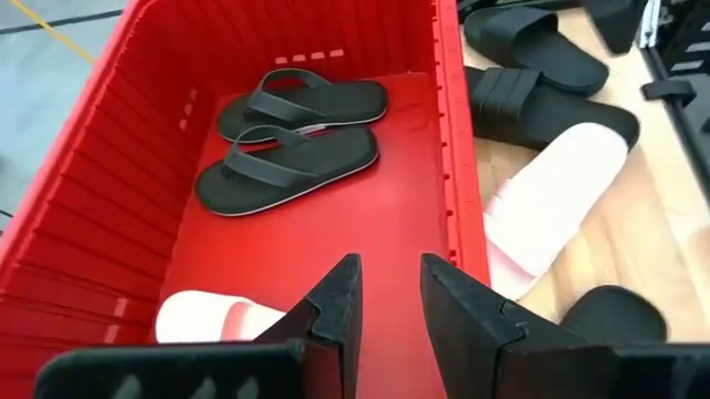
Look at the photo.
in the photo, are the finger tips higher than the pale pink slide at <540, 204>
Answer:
No.
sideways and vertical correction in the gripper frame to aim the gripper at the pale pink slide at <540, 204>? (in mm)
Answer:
Move the gripper 197 mm right and 85 mm down.
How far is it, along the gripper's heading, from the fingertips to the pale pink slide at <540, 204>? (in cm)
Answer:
28.7 cm in the pointing direction.
